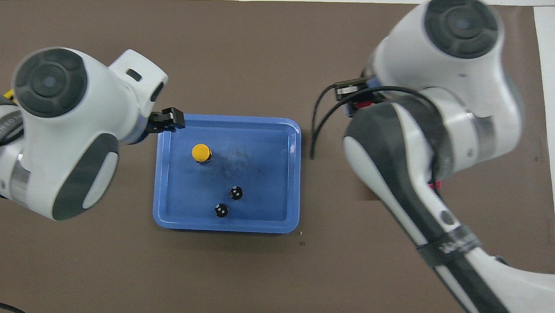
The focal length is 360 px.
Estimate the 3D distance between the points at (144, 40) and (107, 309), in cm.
64.2
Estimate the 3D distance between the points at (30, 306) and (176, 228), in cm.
37.4
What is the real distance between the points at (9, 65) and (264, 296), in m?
0.829
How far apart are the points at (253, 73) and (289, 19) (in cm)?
16.5
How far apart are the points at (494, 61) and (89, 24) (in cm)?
85.3
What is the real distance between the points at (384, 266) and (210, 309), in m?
0.410
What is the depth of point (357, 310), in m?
0.815
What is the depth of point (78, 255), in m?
0.823
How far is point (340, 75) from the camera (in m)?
0.881
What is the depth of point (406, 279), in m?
0.818
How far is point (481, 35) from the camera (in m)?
0.320
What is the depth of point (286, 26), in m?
0.892
